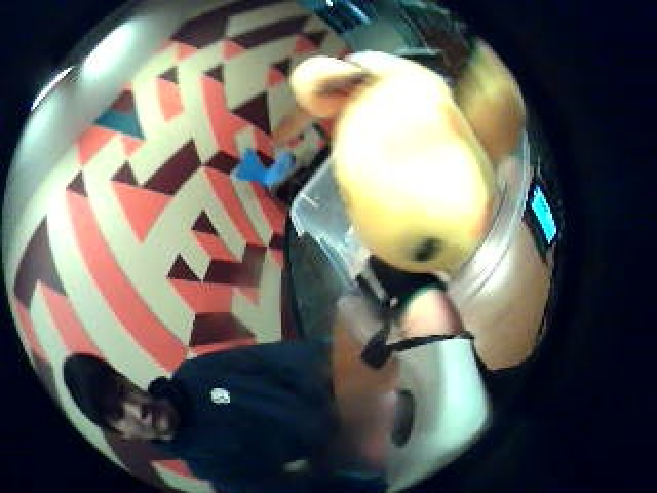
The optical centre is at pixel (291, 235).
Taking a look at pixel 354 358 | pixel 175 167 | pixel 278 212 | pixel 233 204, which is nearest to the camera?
pixel 354 358

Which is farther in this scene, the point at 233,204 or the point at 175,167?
the point at 233,204

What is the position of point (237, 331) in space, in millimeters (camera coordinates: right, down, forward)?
(-451, 799, 1154)

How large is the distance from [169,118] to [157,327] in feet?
6.42

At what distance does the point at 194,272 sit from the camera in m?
1.15

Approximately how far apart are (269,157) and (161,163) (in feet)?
4.67

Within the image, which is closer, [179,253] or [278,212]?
[179,253]

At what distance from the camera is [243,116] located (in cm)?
170.0

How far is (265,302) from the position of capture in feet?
5.17

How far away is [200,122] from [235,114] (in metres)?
0.46

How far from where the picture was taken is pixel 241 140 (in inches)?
71.80

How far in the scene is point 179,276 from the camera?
1031mm

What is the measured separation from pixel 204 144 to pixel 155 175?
696 millimetres

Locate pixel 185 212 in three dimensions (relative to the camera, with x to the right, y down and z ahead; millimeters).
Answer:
(-983, -216, 1304)

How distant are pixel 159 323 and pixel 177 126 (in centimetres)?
187.1

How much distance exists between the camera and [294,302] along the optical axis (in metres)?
1.83

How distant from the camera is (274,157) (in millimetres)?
2181

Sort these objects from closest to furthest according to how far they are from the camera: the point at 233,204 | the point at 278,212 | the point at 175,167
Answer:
the point at 175,167, the point at 233,204, the point at 278,212

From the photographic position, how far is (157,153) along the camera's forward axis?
1142mm

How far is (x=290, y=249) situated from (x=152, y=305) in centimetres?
174.3

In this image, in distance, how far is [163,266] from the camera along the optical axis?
3.159 ft

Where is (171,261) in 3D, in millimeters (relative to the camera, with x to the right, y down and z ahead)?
(-922, 202, 1031)

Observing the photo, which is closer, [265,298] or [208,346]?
[208,346]
